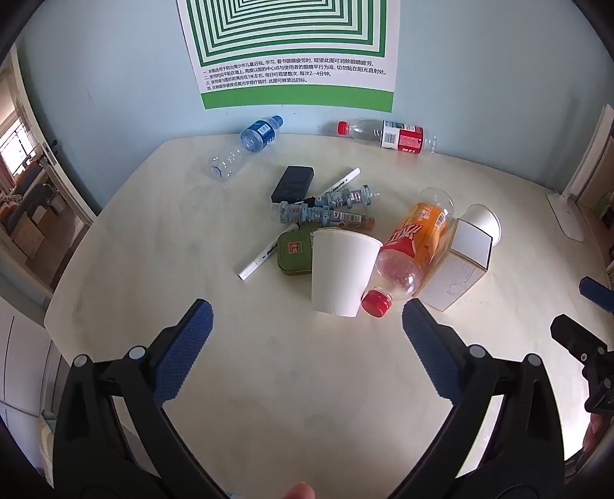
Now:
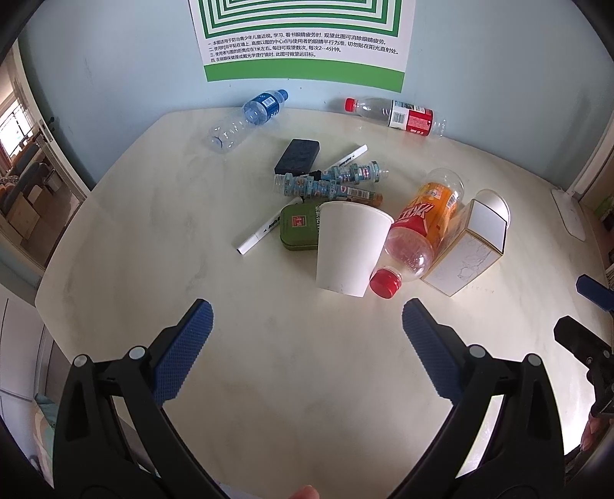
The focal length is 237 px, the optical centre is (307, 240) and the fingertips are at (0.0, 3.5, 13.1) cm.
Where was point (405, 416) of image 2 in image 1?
[402, 425]
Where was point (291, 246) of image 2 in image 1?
[288, 271]
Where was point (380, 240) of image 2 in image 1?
[369, 264]
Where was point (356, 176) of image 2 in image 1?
[349, 201]
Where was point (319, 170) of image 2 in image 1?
[313, 196]
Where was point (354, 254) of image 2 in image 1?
[345, 278]
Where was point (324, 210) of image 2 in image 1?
[317, 237]
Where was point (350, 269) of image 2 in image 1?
[343, 291]
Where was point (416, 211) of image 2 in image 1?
[405, 232]
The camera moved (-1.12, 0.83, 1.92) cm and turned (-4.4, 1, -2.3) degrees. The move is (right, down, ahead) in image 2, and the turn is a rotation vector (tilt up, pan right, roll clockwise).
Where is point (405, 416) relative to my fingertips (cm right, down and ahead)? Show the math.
Match in image 1: (402, 425)
Lens distortion: too large to triangulate
Estimated depth ≈ 18.2 cm
Right of the camera ≈ 10.3 cm
Down from the camera ≈ 18.6 cm
From the fingertips = (right, down, depth) - fingertips = (10.3, 18.6, 18.2) - (0.0, 3.5, 13.1) = (10.3, 15.1, 5.1) cm
Would the fingertips close on that exact spot? no
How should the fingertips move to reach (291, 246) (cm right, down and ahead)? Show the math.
Match in image 1: (288, 271)
Lens distortion: small
Corrected for the turn = (288, 271) rotated by (4.4, -1, 2.3) degrees = (283, 252)
Shift in x = 283 - 291 = -8 px, too small to triangulate
Estimated depth ≈ 28.4 cm
Right of the camera = (x - centre x) * depth / focal length = (291 - 307) * 28.4 / 237 = -1.9 cm
Down from the camera = (y - centre y) * depth / focal length = (246 - 240) * 28.4 / 237 = 0.7 cm
From the fingertips = (right, down, depth) - fingertips = (-1.9, 0.7, 28.4) - (0.0, 3.5, 13.1) = (-1.9, -2.8, 15.3) cm
Would the fingertips close on that exact spot? no
